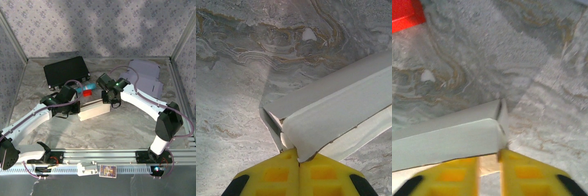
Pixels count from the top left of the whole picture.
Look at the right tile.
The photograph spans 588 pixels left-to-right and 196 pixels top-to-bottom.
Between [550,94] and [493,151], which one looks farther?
[550,94]

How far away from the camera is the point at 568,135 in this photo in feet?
0.728

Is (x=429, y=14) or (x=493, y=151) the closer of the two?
(x=493, y=151)

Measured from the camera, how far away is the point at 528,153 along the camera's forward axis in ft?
0.755

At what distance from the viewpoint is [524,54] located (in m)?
0.215

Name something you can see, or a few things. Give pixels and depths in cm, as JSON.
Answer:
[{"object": "small red block", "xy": [395, 14], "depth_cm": 19.3}]

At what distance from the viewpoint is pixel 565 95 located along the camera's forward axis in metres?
0.216

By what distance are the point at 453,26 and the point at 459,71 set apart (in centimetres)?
6.2

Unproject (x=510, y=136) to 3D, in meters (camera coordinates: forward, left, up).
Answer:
(0.230, -0.030, -0.055)

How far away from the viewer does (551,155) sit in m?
0.228

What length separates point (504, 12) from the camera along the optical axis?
21.1 centimetres

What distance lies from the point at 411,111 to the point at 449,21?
0.143 meters

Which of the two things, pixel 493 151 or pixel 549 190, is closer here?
pixel 549 190

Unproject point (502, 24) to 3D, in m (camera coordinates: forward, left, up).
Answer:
(0.213, -0.017, 0.097)

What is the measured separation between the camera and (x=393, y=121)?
0.798ft

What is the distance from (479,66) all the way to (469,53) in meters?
0.023

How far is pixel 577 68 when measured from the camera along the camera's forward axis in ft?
0.691

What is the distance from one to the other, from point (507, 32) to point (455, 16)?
0.075m
